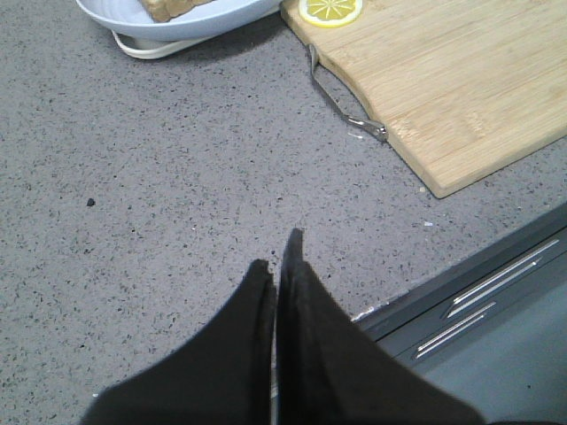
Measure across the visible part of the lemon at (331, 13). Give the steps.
Real size ≈ 5.2 cm
Opposite edges: (299, 13), (359, 13)
Apparent size = 359 - 299 = 60 px
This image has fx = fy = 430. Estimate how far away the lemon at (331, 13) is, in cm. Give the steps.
Depth = focal length * real size / apparent size = 430 * 5.2 / 60 = 37.3 cm
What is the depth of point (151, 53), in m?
0.387
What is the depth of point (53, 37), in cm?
43.4
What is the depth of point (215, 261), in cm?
28.8
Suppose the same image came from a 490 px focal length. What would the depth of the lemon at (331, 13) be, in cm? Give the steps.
Depth = focal length * real size / apparent size = 490 * 5.2 / 60 = 42.5 cm
